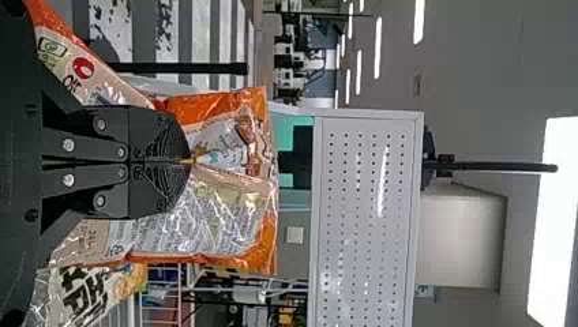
Distance from camera: which is greater, point 470,205 or point 406,128?
Answer: Looks like point 470,205.
Determine the distance from point 396,209 to point 321,175.
Answer: Straight line: 15.2 centimetres.
In this picture, how far from the camera is point 394,202?
Answer: That's 54.0 centimetres.
Work out how far point 364,142 is from the camera's viewpoint.
Answer: Around 53.0 centimetres.
I'd like the distance from the camera to point 396,209.
Answer: Point 396,209 sits about 54.1 centimetres away.
I want to know how far point 321,175 is from the camera.
Answer: Approximately 53.9 centimetres.
How far off is point 337,149 from whoever took this picture?
Answer: 53.3 centimetres from the camera.
